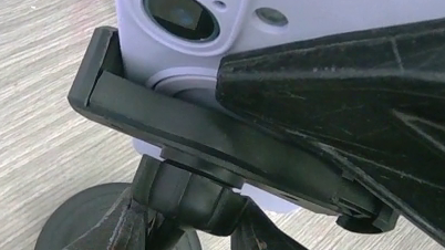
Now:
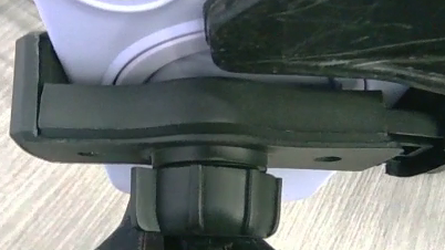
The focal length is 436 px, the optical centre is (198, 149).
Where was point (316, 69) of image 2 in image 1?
moved
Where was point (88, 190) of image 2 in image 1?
hidden
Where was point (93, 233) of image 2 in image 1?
hidden
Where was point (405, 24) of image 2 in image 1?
moved
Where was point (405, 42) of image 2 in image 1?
moved
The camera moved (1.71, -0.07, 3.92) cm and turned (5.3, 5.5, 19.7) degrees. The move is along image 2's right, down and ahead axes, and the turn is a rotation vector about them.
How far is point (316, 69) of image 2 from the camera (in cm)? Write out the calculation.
Same point in image 1: it moved, so can't triangulate
Depth: about 7.2 cm
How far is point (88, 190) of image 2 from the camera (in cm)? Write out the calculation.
Same point in image 1: hidden, so can't triangulate
Depth: about 30.1 cm
